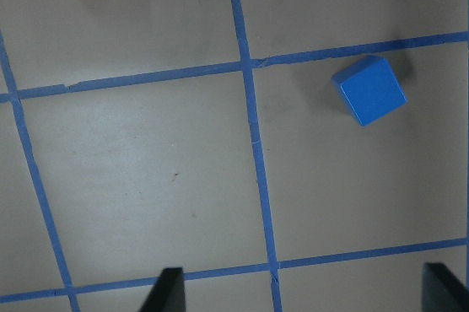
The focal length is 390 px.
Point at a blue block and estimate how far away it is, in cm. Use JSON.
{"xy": [369, 90], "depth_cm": 36.5}
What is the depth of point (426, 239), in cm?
46.4
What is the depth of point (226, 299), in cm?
47.9
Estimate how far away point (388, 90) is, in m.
0.366
